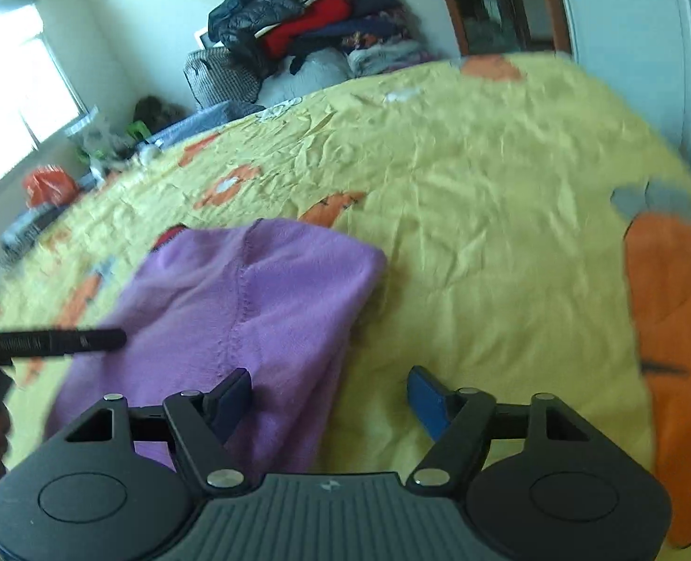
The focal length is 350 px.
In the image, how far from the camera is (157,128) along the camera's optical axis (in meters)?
2.352

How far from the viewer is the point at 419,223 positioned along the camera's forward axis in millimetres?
229

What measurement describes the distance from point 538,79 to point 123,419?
52.1cm

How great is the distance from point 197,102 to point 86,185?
0.889 m

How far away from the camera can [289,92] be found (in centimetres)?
175.8

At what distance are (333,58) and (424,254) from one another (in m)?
1.908

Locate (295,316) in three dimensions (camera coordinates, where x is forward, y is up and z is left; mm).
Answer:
(165, -17, 24)

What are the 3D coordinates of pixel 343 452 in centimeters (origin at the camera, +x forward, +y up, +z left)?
(13.7, -7.3, 0.0)

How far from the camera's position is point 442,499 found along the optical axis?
0.163 feet

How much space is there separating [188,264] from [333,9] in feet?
6.189

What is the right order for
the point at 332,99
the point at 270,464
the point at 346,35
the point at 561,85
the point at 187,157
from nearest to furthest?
the point at 270,464 < the point at 561,85 < the point at 332,99 < the point at 187,157 < the point at 346,35

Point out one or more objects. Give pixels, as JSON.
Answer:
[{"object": "window", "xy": [9, 96]}]

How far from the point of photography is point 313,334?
0.153 meters

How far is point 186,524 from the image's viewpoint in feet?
0.135

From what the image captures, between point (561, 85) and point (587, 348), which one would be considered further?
point (561, 85)

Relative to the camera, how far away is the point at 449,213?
22.7 cm

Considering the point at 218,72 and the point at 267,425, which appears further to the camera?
the point at 218,72

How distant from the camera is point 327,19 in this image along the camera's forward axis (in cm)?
150.9
